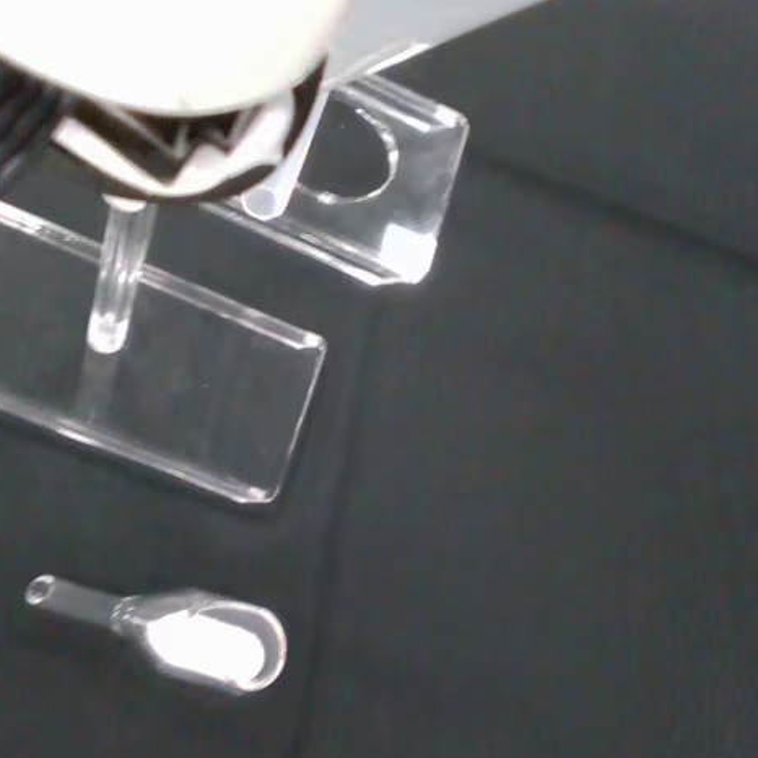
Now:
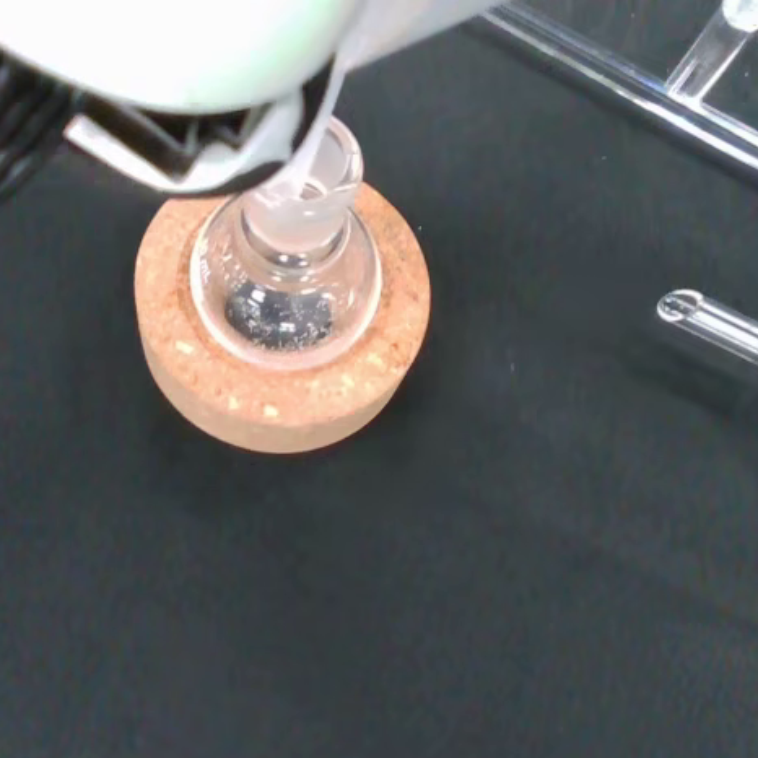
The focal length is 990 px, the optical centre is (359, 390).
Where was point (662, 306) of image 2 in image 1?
[28, 592]
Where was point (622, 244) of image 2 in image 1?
[8, 540]
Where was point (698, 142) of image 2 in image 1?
[75, 445]
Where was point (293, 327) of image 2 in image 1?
out of view
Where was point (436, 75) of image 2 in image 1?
out of view
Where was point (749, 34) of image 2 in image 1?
[117, 353]
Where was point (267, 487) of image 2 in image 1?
out of view
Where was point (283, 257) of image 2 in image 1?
out of view
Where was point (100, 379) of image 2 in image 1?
out of view
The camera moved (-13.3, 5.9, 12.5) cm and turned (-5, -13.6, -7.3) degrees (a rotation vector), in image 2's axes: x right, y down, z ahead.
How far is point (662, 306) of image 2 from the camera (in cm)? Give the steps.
In image 1: (28, 592)
Lens distortion: small
With the camera's turn undone = (28, 592) rotated by (5, 13.6, 7.3) degrees = (260, 469)
Shift in x = 260 − 662 = -402 px
Pixels from centre = 260 − 359 = -99 px
Depth = (focal length × move right − pixels from centre × move ahead) ÷ shift = (990 × (-13.3) − (-99) × 12.5) ÷ (-402) = (-13167 − (-1237.5)) ÷ (-402) = -11929.5 ÷ (-402) = 29.7 cm
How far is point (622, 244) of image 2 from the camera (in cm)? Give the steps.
In image 1: (8, 540)
Lens distortion: small
With the camera's turn undone = (8, 540) rotated by (5, 13.6, 7.3) degrees = (248, 418)
Shift in x = 248 − 622 = -374 px
Pixels from centre = 248 − 359 = -111 px
Depth = (focal length × move right − pixels from centre × move ahead) ÷ shift = (990 × (-13.3) − (-111) × 12.5) ÷ (-374) = (-13167 − (-1387.5)) ÷ (-374) = -11779.5 ÷ (-374) = 31.5 cm
